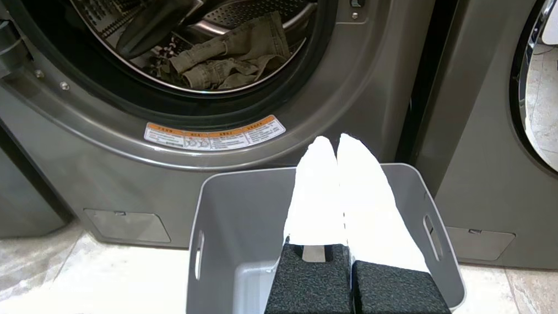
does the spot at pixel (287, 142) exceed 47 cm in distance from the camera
Yes.

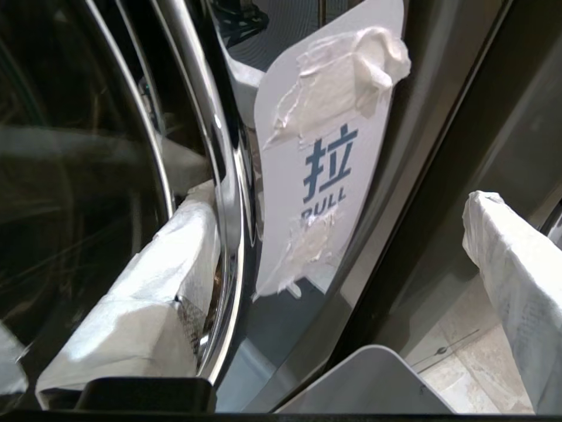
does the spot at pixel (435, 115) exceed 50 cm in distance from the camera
No.

